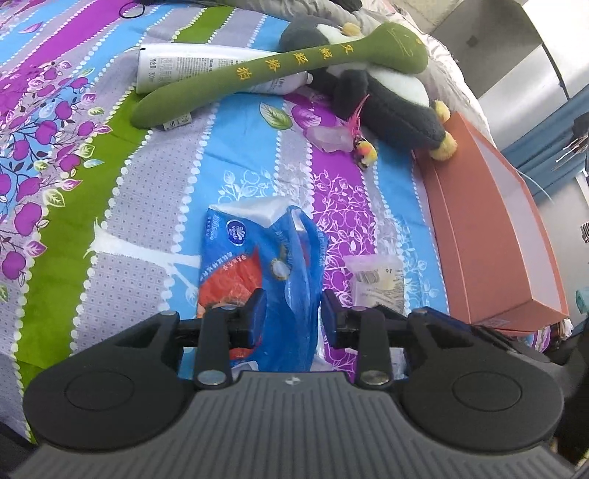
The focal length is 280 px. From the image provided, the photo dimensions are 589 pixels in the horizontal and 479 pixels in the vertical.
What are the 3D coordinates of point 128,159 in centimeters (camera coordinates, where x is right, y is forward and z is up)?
(-13.5, 19.0, 5.8)

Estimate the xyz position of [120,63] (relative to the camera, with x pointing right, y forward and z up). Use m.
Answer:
(-0.202, 0.228, 0.195)

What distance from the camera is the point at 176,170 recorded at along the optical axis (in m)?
0.217

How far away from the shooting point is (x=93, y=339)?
0.133m

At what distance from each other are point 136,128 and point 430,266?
37.0 centimetres

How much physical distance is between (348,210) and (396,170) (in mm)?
167

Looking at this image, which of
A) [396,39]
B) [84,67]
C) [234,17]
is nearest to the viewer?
[84,67]

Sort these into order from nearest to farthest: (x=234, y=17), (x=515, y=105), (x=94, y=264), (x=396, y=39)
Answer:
(x=94, y=264), (x=396, y=39), (x=234, y=17), (x=515, y=105)

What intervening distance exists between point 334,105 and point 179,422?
40.5 cm

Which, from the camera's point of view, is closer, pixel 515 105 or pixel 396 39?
pixel 396 39

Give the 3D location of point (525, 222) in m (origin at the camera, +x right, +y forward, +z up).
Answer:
(0.527, 0.461, 0.020)

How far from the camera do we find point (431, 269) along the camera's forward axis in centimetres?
31.4

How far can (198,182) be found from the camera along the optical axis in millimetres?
225

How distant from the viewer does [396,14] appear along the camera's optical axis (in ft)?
2.751

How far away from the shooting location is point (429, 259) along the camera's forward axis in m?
0.322

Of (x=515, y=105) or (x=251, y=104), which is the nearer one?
(x=251, y=104)

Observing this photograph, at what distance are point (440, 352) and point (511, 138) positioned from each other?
2.672 meters

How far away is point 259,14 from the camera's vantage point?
41.2 centimetres

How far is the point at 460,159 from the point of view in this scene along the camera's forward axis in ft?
1.176

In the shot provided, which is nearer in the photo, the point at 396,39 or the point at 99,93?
the point at 99,93

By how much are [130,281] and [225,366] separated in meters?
0.136

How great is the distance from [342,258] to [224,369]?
0.211m

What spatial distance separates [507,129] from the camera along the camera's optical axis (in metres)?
1.685
